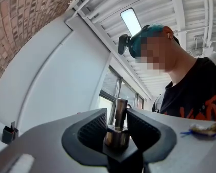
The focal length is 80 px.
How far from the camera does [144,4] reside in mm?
746

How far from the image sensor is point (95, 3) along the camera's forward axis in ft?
3.221

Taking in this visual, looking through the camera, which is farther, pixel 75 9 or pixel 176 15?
pixel 75 9

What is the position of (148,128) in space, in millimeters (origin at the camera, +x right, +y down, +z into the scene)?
(38, 44, 68)

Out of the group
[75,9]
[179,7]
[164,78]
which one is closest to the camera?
[179,7]

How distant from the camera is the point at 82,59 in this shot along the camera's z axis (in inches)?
51.34

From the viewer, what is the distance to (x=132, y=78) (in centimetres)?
262.0

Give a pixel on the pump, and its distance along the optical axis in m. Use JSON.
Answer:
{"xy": [118, 126], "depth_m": 0.111}

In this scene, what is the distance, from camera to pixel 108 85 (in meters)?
2.251

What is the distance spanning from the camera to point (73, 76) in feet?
3.901

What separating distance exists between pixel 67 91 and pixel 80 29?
1.125m

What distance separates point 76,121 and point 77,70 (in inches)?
50.41

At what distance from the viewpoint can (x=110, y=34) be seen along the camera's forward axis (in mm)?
1571

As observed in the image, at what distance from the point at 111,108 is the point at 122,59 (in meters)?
1.431

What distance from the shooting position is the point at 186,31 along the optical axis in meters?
0.685

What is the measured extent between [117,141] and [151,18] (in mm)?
1714

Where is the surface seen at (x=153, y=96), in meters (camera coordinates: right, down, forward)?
(2.524, 0.688, 3.968)

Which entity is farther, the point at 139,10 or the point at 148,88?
the point at 148,88
